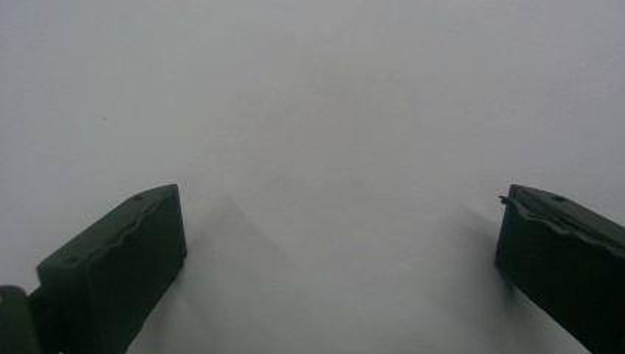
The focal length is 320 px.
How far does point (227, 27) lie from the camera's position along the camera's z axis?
0.137m

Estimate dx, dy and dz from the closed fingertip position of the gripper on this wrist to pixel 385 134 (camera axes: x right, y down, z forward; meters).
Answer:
(0.017, -0.021, 0.002)

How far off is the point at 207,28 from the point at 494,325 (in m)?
0.151

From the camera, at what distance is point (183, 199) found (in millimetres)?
102

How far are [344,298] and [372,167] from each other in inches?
1.70

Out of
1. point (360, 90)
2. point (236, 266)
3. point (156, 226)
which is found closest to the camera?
point (156, 226)

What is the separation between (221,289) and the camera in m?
0.093

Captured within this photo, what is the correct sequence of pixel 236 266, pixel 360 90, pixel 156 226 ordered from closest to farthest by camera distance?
pixel 156 226 → pixel 236 266 → pixel 360 90

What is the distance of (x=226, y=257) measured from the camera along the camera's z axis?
0.318ft

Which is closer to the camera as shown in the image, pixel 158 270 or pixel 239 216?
pixel 158 270

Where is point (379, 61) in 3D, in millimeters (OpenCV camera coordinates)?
(28, -47, 130)

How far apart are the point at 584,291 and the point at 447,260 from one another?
0.036 meters

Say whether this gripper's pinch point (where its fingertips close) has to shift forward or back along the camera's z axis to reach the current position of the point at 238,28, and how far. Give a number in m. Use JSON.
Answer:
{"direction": "forward", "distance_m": 0.025}

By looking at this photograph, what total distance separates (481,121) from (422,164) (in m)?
0.031

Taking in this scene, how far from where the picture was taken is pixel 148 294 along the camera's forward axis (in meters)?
0.070

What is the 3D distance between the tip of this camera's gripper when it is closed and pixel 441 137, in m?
0.043

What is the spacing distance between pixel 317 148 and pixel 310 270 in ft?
0.137

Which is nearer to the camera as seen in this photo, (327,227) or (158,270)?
(158,270)

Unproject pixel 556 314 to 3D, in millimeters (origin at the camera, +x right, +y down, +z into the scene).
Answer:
(53, 30, 69)

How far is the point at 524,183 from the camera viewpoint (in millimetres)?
107

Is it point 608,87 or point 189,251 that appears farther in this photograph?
point 608,87

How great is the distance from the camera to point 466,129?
0.380ft

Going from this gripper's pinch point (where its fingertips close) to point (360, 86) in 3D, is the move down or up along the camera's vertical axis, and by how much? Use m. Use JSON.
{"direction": "up", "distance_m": 0.041}

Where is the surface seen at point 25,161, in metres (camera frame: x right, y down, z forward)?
(-0.098, -0.005, 0.108)

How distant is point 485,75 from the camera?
5.02 inches

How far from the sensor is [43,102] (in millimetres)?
120

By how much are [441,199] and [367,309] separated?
0.042 m
